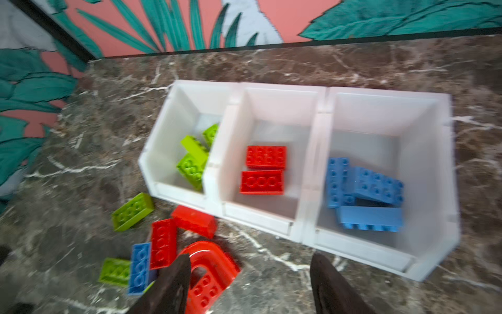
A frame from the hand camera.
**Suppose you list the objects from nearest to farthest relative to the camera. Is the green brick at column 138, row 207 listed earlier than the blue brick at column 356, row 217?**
no

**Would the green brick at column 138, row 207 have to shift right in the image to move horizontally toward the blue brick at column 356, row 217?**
yes

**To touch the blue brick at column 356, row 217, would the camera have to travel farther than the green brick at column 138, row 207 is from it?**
no

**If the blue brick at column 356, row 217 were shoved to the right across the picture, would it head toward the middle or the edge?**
the edge

